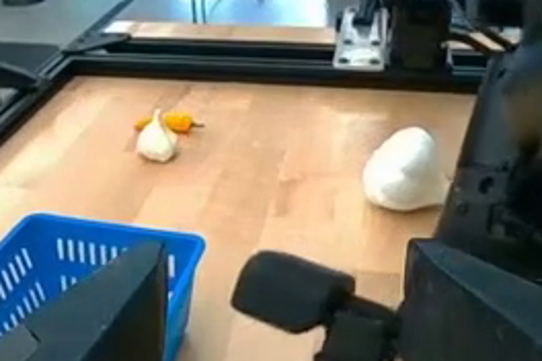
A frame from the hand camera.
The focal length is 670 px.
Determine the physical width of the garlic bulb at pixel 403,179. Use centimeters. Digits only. 5.3
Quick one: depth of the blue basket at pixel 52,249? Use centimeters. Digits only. 39.4
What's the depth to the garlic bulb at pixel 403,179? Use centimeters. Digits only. 45.4
